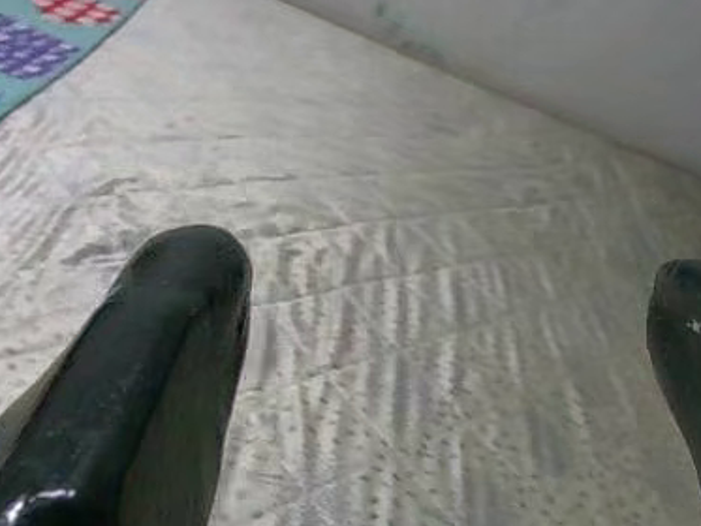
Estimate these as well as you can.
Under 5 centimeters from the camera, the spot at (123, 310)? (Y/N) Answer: N
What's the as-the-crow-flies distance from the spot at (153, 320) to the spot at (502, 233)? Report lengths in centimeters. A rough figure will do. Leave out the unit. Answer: 98
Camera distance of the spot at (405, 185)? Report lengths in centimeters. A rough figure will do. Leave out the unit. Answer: 104
